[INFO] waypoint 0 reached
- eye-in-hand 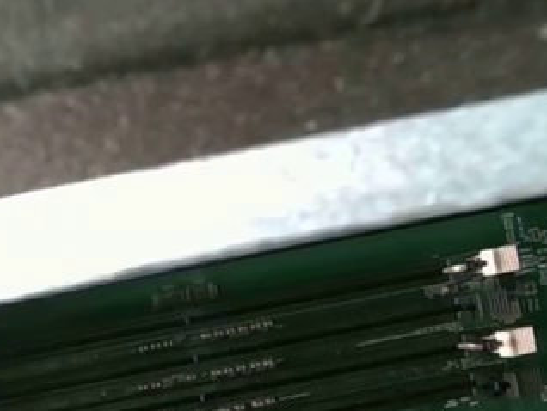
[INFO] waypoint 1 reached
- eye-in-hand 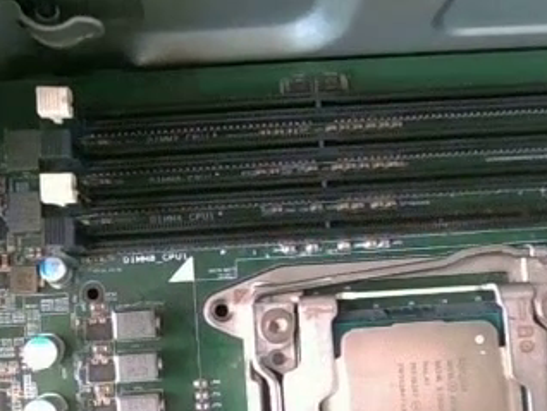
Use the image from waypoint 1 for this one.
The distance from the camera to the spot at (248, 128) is 7.0 inches.
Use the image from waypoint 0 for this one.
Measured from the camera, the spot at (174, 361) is 6.9 inches away.
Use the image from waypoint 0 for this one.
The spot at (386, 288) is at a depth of 7.2 inches.
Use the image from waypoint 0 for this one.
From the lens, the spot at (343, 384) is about 7.0 inches away.
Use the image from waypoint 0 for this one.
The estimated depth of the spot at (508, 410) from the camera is 7.2 inches.
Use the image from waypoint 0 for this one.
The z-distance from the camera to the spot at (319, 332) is 7.1 inches.
